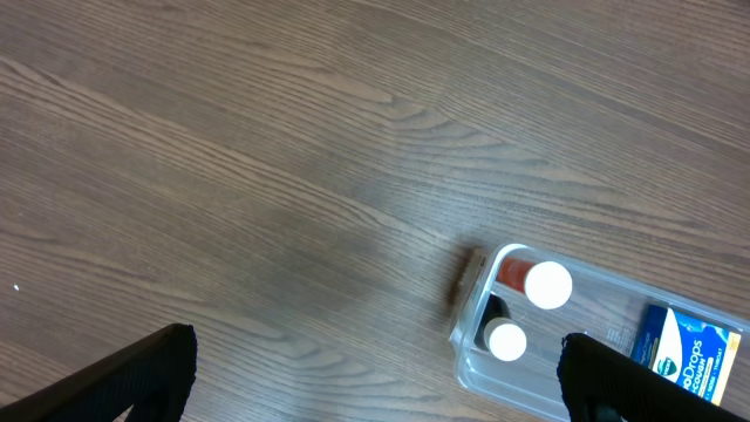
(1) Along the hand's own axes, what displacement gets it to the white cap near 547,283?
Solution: right: 12.5 cm, then down: 9.6 cm, then forward: 15.5 cm
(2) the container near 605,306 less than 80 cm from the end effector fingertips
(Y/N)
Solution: Y
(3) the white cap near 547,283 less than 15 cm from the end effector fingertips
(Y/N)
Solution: N
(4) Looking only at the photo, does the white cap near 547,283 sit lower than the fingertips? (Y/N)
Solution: N
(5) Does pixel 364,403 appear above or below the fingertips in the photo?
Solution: below
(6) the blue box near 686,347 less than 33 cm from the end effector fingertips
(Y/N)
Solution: N
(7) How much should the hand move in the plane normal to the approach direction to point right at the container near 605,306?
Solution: right: 25.3 cm, then down: 20.6 cm
